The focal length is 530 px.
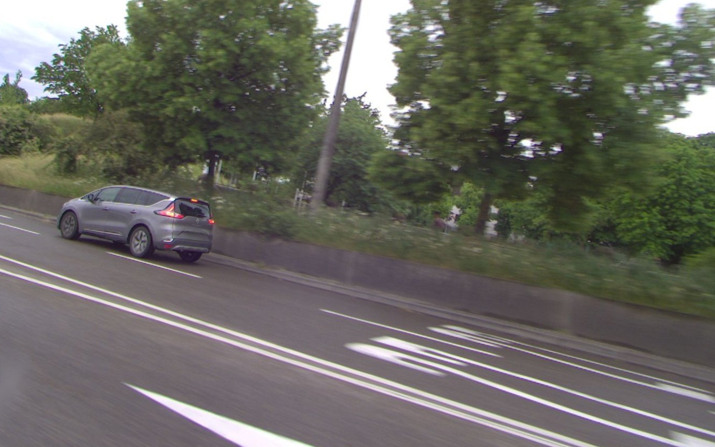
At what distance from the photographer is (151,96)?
15.8 meters

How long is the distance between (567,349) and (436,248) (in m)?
3.75

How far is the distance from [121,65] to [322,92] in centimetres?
674

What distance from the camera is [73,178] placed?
2114cm

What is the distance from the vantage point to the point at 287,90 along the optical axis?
17.5 metres

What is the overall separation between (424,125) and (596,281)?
571 centimetres

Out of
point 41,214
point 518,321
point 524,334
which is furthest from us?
point 41,214

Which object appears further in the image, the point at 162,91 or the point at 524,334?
the point at 162,91

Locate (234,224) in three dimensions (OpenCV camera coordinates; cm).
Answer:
(-375, 2, 1571)

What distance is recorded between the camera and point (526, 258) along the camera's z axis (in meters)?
12.1

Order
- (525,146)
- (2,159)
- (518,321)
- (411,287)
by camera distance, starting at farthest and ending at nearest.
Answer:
1. (2,159)
2. (525,146)
3. (411,287)
4. (518,321)

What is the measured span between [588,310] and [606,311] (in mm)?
303

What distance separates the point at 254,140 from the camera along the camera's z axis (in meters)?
17.6

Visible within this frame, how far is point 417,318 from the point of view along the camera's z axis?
10.6m

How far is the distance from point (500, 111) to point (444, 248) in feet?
11.1

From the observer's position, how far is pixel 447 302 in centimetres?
1226

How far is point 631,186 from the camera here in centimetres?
1181

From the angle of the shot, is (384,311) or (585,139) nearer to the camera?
(384,311)

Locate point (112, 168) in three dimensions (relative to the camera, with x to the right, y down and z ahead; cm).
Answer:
(-950, -206, 1953)

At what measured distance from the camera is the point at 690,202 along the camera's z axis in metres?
61.4

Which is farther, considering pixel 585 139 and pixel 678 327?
pixel 585 139

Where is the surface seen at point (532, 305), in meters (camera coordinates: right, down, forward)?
(3.62, 1.64, 11.50)

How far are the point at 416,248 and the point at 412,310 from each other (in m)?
2.14
